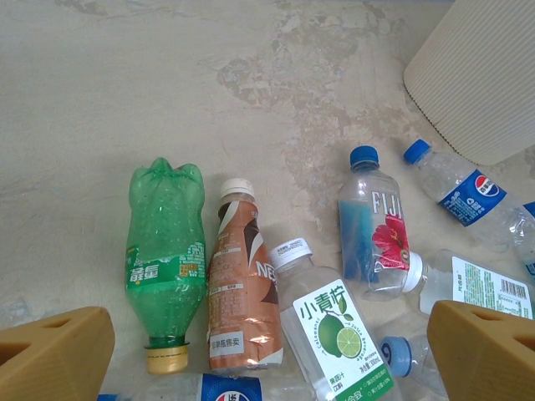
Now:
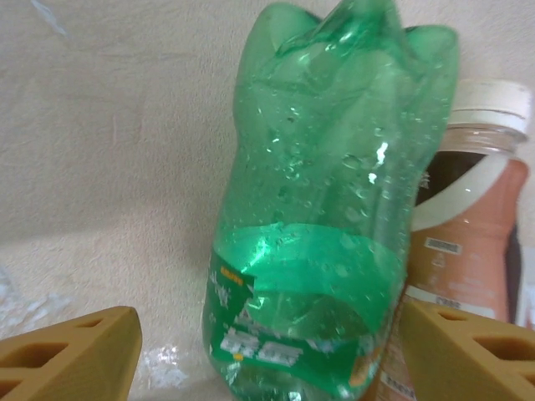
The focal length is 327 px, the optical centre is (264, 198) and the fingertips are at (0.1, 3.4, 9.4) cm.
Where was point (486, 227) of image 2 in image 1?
[236, 224]
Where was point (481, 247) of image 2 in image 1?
[235, 230]
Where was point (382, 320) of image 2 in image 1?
[188, 250]
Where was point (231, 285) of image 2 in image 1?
[131, 253]
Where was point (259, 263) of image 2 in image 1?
[139, 239]
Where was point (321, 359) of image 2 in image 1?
[165, 266]
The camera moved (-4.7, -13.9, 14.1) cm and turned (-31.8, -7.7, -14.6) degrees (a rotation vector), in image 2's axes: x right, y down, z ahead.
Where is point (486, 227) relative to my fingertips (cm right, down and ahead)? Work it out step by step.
Match in image 1: (236, 224)
Lens distortion: small
Corrected for the turn = (236, 224) rotated by (31.8, 7.7, 14.6) degrees = (299, 28)
Parallax in y = 28 − 227 = -199 px
Pixels from centre = 28 − 198 = -170 px
Depth = (focal length × move down − pixels from centre × move ahead) / parallax = (327 × (-13.9) − (-170) × 14.1) / (-199) = (-4545.3 − (-2397)) / (-199) = -2148.3 / (-199) = 10.8 cm
Right of the camera = (x − centre x) × depth / focal length = (486 − 264) × 10.8 / 327 = 7.3 cm
Down from the camera = (y − centre y) × depth / focal length = (227 − 198) × 10.8 / 327 = 1.0 cm
From the fingertips = (right, down, depth) − fingertips = (7.3, 1.0, 10.8) − (0.1, 3.4, 9.4) = (7.2, -2.4, 1.4) cm
If I closed now, would that point be between the fingertips? no
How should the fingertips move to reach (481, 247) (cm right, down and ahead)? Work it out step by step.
Match in image 1: (235, 230)
Lens distortion: small
Corrected for the turn = (235, 230) rotated by (31.8, 7.7, 14.6) degrees = (296, 35)
Parallax in y = 35 − 247 = -212 px
Pixels from centre = 35 − 198 = -163 px
Depth = (focal length × move down − pixels from centre × move ahead) / parallax = (327 × (-13.9) − (-163) × 14.1) / (-212) = (-4545.3 − (-2298.3)) / (-212) = -2247 / (-212) = 10.6 cm
Right of the camera ≈ 7.2 cm
Down from the camera ≈ 1.6 cm
From the fingertips = (right, down, depth) − fingertips = (7.2, 1.6, 10.6) − (0.1, 3.4, 9.4) = (7.1, -1.8, 1.2) cm
If I closed now, would that point be between the fingertips? no
